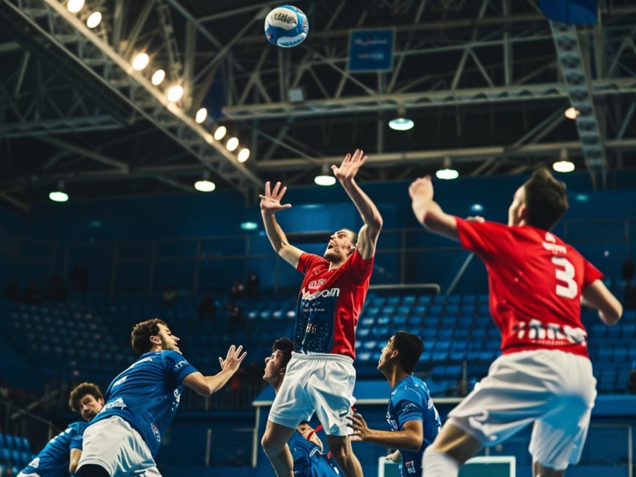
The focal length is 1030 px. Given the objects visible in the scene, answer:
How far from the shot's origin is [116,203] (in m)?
36.4

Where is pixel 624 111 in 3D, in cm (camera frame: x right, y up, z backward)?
(922, 383, -3111)

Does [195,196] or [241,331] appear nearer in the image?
[241,331]

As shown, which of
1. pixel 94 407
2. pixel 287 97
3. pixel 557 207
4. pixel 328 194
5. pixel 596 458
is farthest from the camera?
pixel 328 194

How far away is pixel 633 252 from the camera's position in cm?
3026

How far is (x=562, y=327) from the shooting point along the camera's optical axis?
579cm

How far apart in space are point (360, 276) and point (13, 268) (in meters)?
26.9

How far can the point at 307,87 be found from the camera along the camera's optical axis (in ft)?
103

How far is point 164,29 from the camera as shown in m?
25.1

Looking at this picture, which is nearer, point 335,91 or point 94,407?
point 94,407

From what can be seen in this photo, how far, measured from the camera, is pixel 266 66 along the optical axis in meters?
30.1

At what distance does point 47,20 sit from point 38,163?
47.0 feet

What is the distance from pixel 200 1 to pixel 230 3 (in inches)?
31.4

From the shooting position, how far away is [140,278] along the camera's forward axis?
34511 mm

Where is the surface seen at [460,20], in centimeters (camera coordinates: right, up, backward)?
(364, 558, -2635)

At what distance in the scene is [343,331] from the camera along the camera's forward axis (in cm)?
857

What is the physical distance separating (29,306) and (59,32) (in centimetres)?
1238

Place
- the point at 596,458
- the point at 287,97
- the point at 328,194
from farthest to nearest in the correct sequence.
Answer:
the point at 328,194 > the point at 287,97 > the point at 596,458

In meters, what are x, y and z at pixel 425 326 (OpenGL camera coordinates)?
(2.88, -2.36, -27.58)

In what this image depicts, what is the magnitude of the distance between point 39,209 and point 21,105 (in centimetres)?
613

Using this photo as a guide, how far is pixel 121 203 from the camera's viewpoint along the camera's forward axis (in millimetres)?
36341

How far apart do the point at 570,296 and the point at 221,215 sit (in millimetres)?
29324

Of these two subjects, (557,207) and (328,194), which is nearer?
(557,207)
